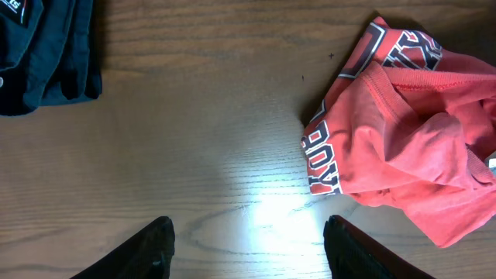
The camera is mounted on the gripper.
Tell me if the red T-shirt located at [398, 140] is further right than the fingers. Reply YES or NO. YES
lateral offset of the black garment located at [49, 68] from the gripper fingers? left 7.4 inches
What's the forward offset of the black garment located at [49, 68] from the fingertips along the tool axis? about 6.6 inches
How far must I push the gripper forward so the fingertips line up with the red T-shirt? about 4.8 inches
